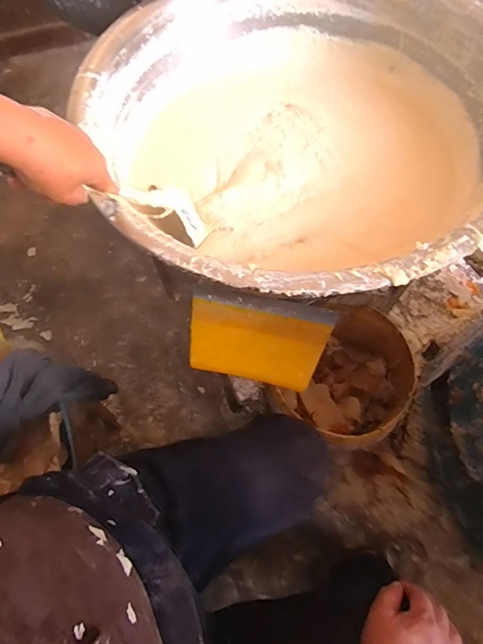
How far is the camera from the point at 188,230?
20.19 inches

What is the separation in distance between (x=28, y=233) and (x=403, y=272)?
1.26 m

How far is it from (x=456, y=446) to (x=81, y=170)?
0.79 metres

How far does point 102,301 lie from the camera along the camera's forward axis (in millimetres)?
1172

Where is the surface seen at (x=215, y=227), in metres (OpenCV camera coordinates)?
(-0.034, -0.123, 0.532)

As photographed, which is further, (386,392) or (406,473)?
(406,473)

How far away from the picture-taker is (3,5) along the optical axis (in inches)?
58.34

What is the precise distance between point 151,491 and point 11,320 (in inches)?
33.70

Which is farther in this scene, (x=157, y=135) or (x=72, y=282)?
(x=72, y=282)

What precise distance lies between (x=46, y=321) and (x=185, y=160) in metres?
0.73

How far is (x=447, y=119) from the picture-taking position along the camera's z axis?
617 millimetres

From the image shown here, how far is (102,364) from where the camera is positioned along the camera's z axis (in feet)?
3.61

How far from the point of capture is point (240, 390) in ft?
1.75

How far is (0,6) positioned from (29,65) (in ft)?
0.69

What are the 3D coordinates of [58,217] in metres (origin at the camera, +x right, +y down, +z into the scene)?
(-0.599, -0.344, 1.330)

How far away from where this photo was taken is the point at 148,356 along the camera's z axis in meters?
1.10

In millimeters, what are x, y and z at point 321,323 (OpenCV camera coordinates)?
(108, 1, 570)

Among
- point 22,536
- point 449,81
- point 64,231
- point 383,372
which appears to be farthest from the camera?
point 64,231

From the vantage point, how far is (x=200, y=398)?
105.4 centimetres

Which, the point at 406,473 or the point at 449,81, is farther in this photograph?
the point at 406,473

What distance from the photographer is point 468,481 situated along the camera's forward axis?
0.79 metres

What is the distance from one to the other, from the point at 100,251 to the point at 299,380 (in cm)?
93.1

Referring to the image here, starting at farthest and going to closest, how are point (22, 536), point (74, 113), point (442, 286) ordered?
point (442, 286)
point (74, 113)
point (22, 536)
